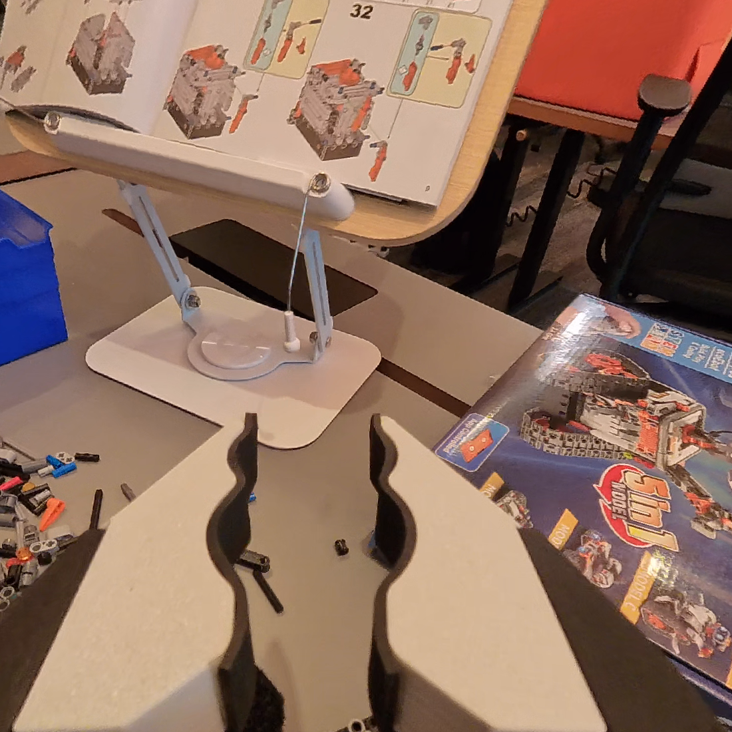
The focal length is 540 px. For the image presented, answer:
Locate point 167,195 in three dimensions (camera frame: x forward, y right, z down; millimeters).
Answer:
(773, -279, -216)

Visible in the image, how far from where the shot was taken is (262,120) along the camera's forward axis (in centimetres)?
34.4

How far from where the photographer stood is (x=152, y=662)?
0.061 m

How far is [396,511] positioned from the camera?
99mm

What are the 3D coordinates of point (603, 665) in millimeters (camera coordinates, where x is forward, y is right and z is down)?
(67, 31, 40)

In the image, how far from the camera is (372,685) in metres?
0.072

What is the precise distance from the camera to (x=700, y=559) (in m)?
0.277

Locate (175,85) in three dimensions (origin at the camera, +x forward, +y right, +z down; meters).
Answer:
(0.362, -0.121, -0.163)

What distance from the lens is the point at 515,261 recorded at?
97.54 inches

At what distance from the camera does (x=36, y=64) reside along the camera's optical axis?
0.382 meters

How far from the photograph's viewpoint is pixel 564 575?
0.082 metres

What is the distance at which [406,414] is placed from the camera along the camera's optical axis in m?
0.442
